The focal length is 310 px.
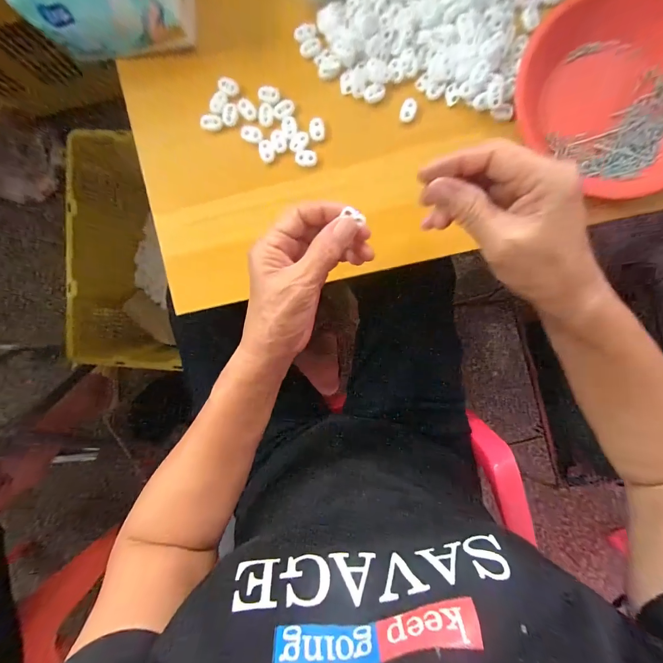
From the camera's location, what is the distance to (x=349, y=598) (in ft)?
0.593

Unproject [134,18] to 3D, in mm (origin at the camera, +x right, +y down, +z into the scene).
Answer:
(-186, -295, 289)

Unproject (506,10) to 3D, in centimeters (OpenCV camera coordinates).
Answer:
(17.4, -32.0, 30.4)

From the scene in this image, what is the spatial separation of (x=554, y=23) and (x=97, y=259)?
32.28 inches

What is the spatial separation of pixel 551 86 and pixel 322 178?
24.7cm

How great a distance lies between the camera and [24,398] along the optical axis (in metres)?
0.561

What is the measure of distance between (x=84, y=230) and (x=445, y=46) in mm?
713

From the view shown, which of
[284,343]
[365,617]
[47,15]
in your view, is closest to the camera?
[365,617]

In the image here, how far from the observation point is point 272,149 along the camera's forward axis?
0.322 metres

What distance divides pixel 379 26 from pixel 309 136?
0.124 meters

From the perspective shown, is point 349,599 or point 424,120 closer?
point 349,599

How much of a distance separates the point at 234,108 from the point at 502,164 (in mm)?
279

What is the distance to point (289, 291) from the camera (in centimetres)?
22.1

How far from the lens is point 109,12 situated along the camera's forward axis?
0.283m

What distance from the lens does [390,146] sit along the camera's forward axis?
0.329 meters

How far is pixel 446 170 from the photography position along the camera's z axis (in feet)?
0.658

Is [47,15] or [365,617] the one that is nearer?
[365,617]

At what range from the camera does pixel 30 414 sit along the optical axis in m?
0.576

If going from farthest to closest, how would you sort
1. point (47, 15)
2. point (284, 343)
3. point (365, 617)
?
point (47, 15)
point (284, 343)
point (365, 617)

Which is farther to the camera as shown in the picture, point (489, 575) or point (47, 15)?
point (47, 15)

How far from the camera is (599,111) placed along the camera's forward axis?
1.032 feet

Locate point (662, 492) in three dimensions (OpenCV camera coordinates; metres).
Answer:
(0.271, 0.131, 0.250)

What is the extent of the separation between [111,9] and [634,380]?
0.564m
